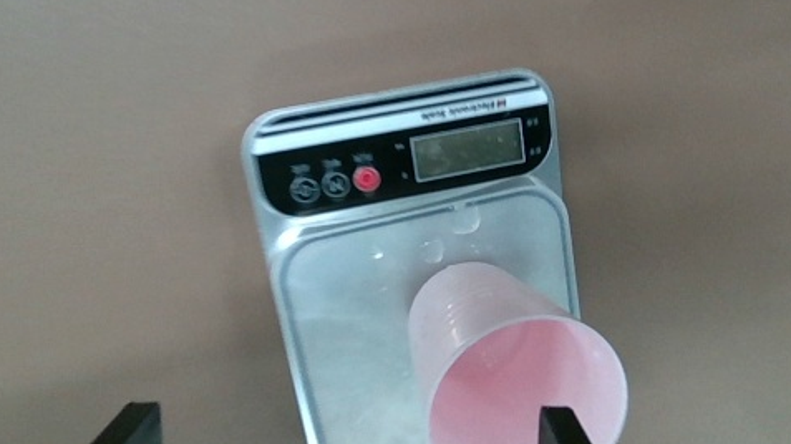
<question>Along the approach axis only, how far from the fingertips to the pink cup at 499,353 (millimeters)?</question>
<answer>143 mm</answer>
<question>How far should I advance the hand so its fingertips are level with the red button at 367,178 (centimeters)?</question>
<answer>14.5 cm</answer>
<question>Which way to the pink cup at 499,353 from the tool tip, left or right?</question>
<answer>right</answer>
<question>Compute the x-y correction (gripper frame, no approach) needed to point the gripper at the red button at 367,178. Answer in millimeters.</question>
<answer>2 mm to the left, 50 mm up</answer>
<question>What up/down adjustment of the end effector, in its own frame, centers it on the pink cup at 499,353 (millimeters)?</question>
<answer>35 mm down</answer>
